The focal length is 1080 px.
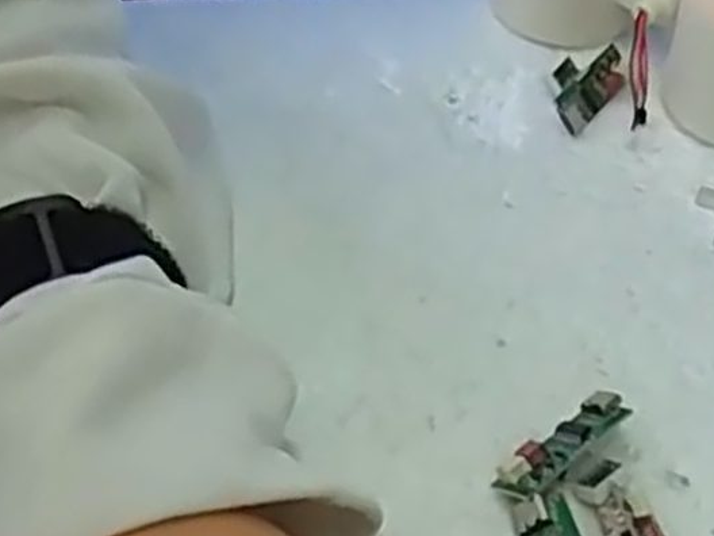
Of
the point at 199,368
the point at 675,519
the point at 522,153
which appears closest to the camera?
the point at 199,368

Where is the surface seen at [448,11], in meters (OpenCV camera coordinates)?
(0.034, -0.096, 0.398)

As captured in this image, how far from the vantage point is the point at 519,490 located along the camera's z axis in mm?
257

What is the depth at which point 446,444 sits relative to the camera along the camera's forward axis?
10.97 inches

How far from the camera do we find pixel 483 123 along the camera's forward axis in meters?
0.361

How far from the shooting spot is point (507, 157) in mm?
346

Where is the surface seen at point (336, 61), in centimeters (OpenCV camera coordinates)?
(-0.7, -7.2, 37.5)

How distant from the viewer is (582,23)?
0.386 meters

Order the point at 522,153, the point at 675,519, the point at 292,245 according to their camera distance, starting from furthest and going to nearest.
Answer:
the point at 522,153 > the point at 292,245 > the point at 675,519

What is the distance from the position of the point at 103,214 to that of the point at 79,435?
0.218ft

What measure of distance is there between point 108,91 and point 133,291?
0.073 meters

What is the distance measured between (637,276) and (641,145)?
59 millimetres

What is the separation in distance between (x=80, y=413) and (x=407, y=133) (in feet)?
0.593

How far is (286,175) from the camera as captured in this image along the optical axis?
0.335 meters

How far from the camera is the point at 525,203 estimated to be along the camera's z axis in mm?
329

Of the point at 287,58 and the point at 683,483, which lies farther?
the point at 287,58

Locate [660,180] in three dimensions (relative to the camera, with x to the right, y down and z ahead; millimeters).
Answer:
(96, -28, 338)

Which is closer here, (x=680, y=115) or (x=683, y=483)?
(x=683, y=483)

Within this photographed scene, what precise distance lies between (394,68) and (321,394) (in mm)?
136

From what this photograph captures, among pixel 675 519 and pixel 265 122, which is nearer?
pixel 675 519

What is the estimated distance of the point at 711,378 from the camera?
0.286m

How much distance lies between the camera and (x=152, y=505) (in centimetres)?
19.1

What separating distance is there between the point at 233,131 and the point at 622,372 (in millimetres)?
144
